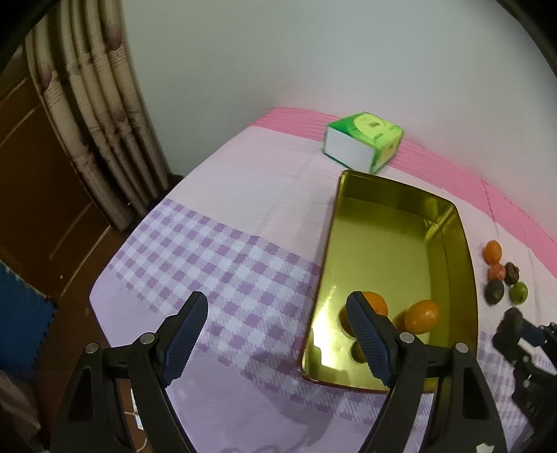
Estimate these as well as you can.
Question: Looking from the camera, how much further away is the checked worktop located at <243, 251> than the surface at <384, 313>? Give it in cm. Answer in a sentence.
Answer: The checked worktop located at <243, 251> is farther from the camera than the surface at <384, 313> by 7.4 cm.

Question: Quick one: depth of the surface at <297, 381>? Give it in cm. Answer in a sentence.
Answer: Along the camera's viewing axis, the surface at <297, 381> is 16.2 cm out.

Question: Is the surface at <217, 386> further away from the camera than the surface at <361, 127>?
Answer: no

Question: How far is the surface at <409, 212> from me, looking through this camera? Give it in cm. Answer in a sentence.
Answer: The z-distance from the camera to the surface at <409, 212> is 26.6 cm.

Question: Tell me the distance between the camera and the surface at <373, 268>. Give it in cm. Answer in a sentence.
Answer: The distance between the lens and the surface at <373, 268> is 22.4 cm.

